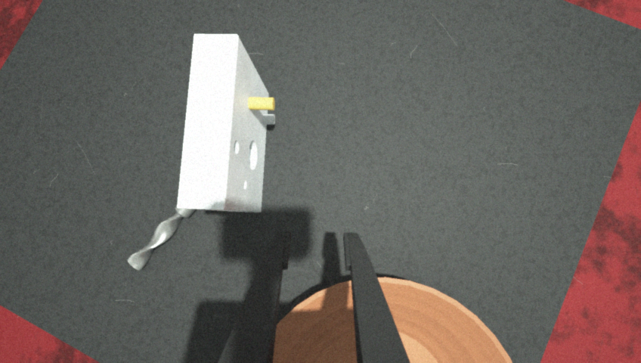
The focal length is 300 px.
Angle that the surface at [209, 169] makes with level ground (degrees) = 0
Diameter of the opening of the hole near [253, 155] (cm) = 1.9
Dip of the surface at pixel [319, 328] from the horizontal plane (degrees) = 33
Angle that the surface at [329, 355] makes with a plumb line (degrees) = 90
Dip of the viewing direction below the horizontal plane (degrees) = 83
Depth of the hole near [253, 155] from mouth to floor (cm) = 0.5
